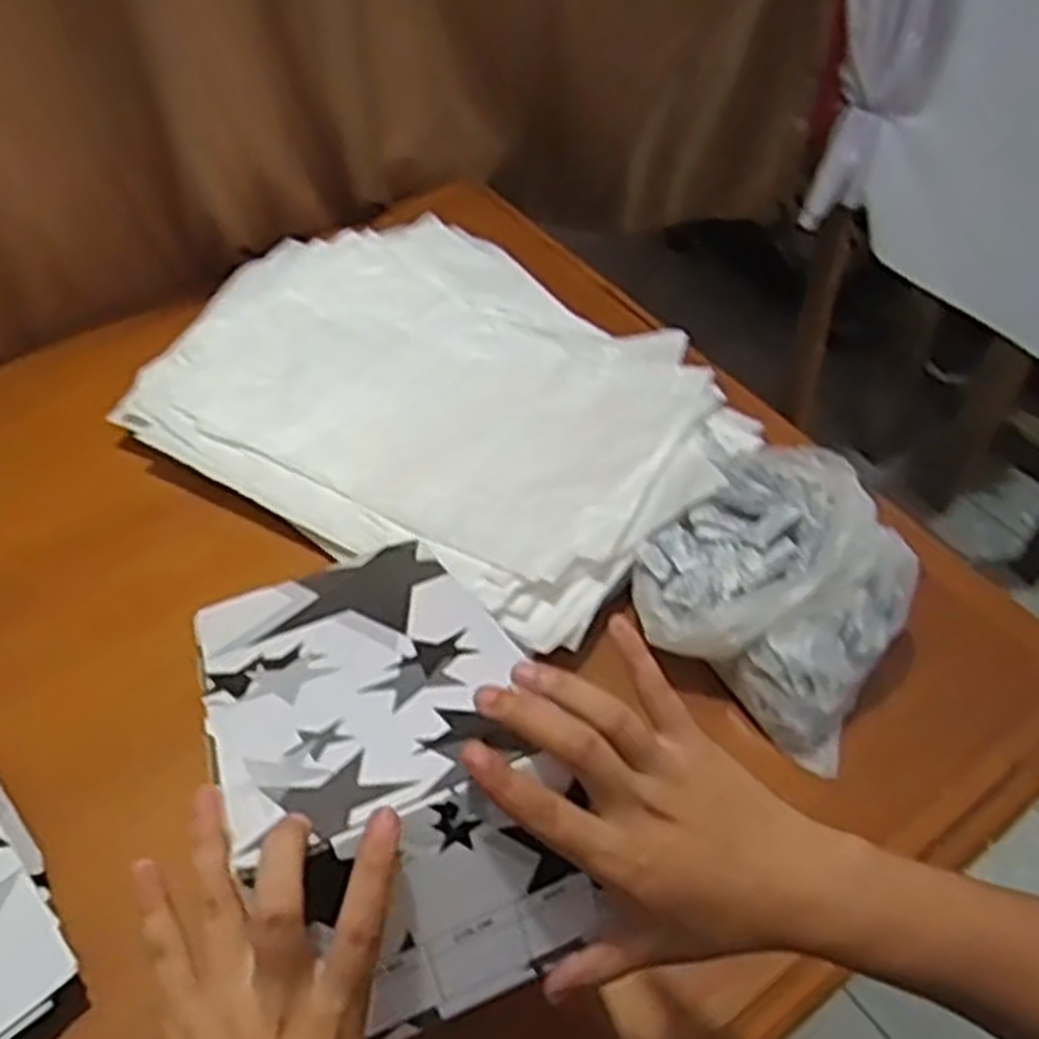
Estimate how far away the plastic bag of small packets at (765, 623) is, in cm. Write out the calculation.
Endpoints: (647, 540), (853, 709)
Real size ≈ 18.1 cm
Apparent size = √((853 - 647)² + (709 - 540)²) = 266 px
Focal length ≈ 1000 px
Depth = focal length · real size / apparent size = 1000 · 18.1 / 266 = 68.0 cm
